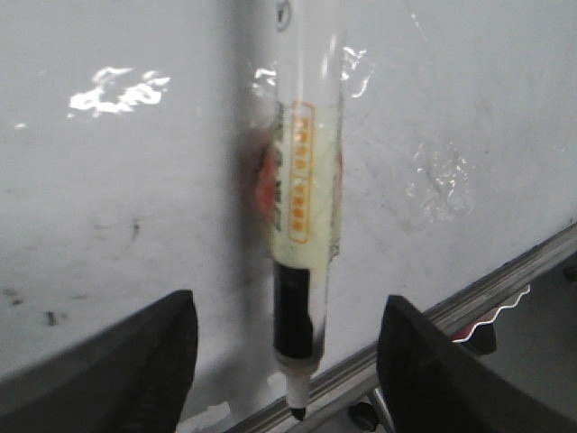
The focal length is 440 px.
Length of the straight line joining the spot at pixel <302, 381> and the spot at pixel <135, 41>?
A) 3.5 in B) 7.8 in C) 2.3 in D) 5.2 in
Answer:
A
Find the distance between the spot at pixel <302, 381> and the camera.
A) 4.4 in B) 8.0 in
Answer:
A
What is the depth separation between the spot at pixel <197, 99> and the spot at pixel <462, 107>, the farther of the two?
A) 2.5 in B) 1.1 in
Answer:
A
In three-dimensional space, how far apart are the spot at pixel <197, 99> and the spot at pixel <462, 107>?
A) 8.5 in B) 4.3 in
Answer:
B
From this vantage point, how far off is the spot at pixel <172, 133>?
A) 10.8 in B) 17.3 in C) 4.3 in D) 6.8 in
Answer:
C
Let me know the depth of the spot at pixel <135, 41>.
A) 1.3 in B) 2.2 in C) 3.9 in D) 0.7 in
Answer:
C
